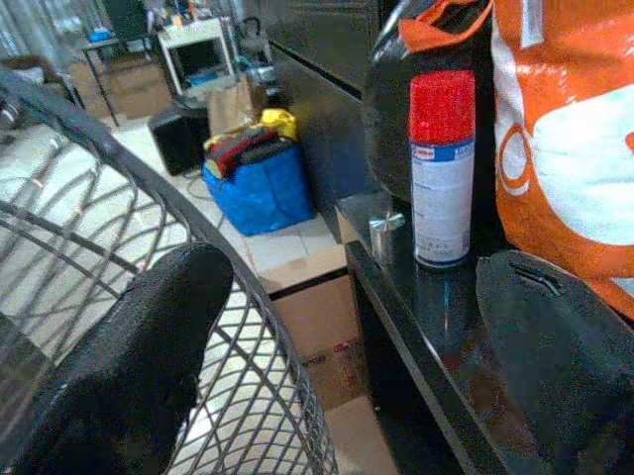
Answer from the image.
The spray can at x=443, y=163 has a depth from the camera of 36 cm.
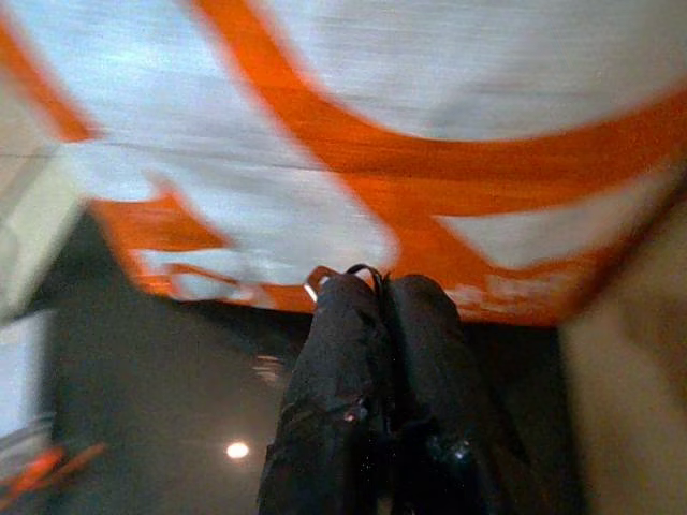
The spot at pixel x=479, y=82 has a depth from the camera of 10 cm.
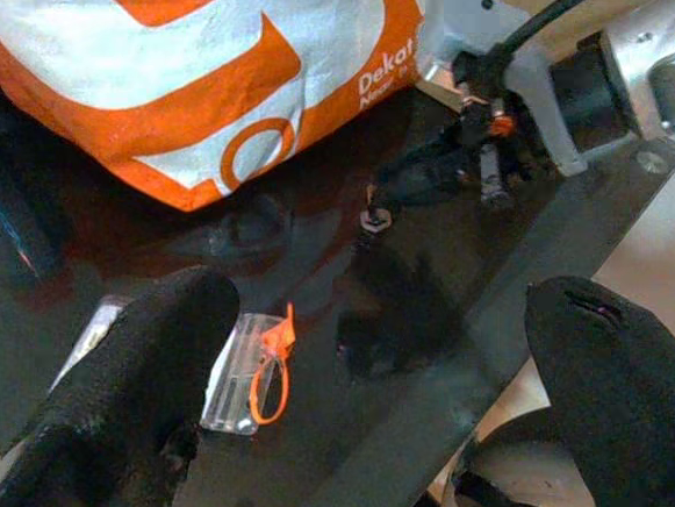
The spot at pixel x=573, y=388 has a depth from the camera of 8 cm.
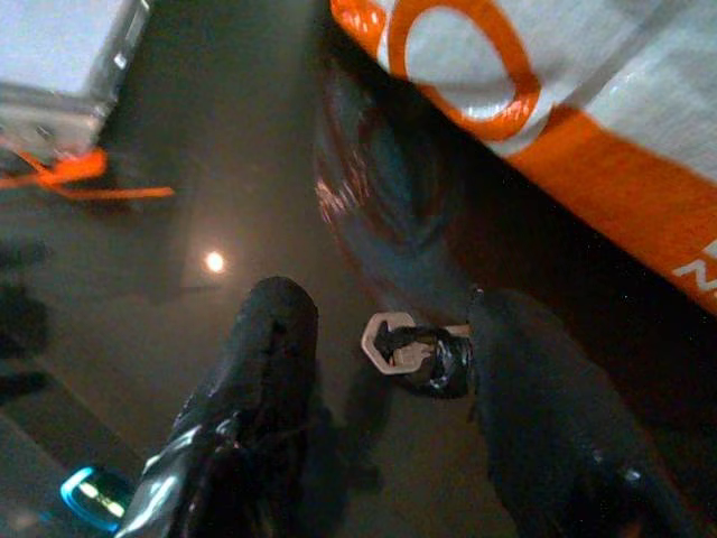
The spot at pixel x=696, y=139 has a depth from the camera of 10 cm.
